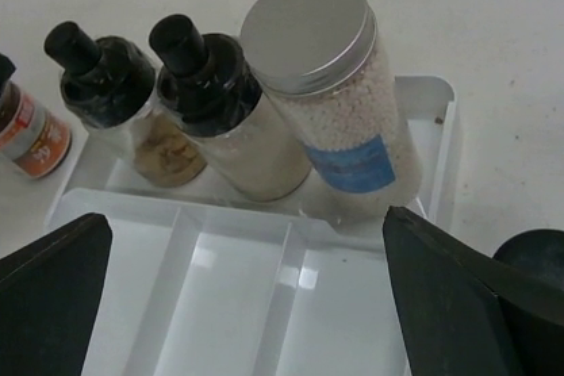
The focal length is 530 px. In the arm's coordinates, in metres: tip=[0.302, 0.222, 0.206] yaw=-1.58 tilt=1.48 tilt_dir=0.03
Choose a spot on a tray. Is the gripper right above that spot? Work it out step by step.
Tray: pixel (248, 352)
Where the gripper would land: (385, 362)
Error right in the image ≈ -0.081 m
Error up in the image ≈ 0.014 m
Image right, in the arm's axes = (cos(yaw), sin(yaw)) = (cos(-1.58), sin(-1.58)) = (-0.009, -1.000)
Image up, in the arm's axes = (-sin(yaw), cos(yaw)) = (1.000, -0.009)
Move = error right × image right + error up × image up = -0.081 × (-0.009, -1.000) + 0.014 × (1.000, -0.009) = (0.015, 0.081) m
New position = tip + move = (0.302, 0.222) + (0.015, 0.081) = (0.317, 0.303) m
Distance to move = √(0.015² + 0.081²) = 0.082 m
Lined up (within 0.02 m)? 0.082 ≥ 0.02, so no
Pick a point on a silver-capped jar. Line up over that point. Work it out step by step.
Silver-capped jar: pixel (310, 41)
Where the gripper would land: (385, 362)
Error right in the image ≈ 0.015 m, after correcting for the viewing angle (in raw pixels, the point is left of the landing spot)
Error up in the image ≈ 0.093 m
Image right, in the arm's axes = (cos(yaw), sin(yaw)) = (cos(-1.58), sin(-1.58)) = (-0.009, -1.000)
Image up, in the arm's axes = (-sin(yaw), cos(yaw)) = (1.000, -0.009)
Move = error right × image right + error up × image up = 0.015 × (-0.009, -1.000) + 0.093 × (1.000, -0.009) = (0.093, -0.016) m
New position = tip + move = (0.302, 0.222) + (0.093, -0.016) = (0.395, 0.206) m
Distance to move = √(0.093² + (-0.016)²) = 0.094 m
Already lined up (within 0.02 m)? 0.094 ≥ 0.02, so no
